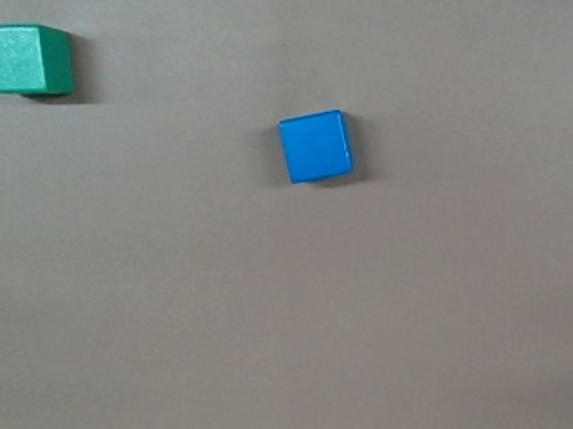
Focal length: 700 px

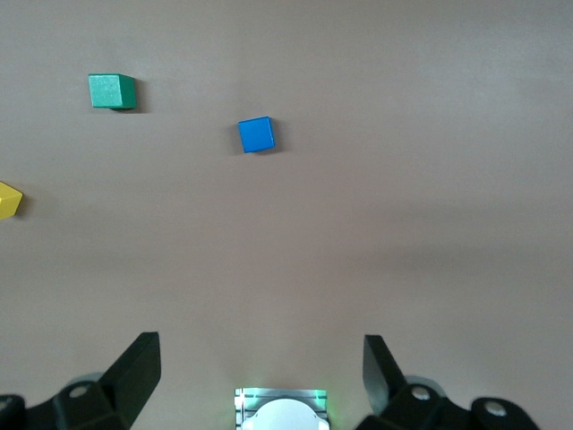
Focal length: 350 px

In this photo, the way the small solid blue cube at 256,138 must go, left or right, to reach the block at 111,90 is left.
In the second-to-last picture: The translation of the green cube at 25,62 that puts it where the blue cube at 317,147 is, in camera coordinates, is 22 centimetres right, 6 centimetres down and 2 centimetres forward.
